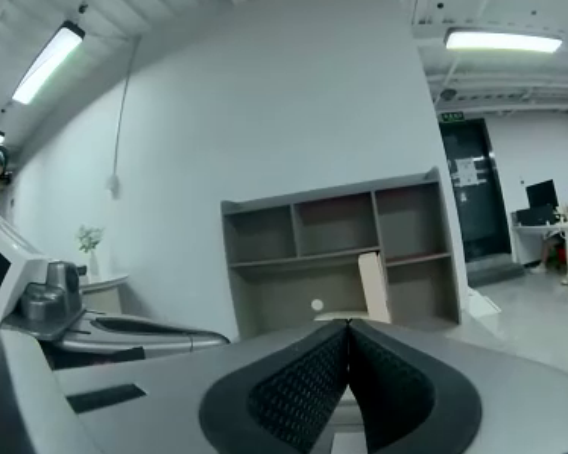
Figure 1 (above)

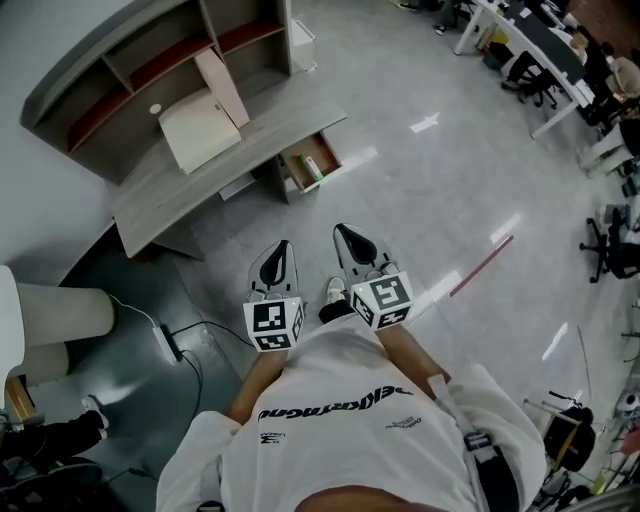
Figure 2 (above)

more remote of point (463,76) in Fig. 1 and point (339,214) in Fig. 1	point (463,76) in Fig. 1
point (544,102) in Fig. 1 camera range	1.75 m
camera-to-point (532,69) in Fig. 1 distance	1.32 m
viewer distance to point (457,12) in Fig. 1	1.07 m
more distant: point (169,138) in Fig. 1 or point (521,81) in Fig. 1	point (521,81) in Fig. 1
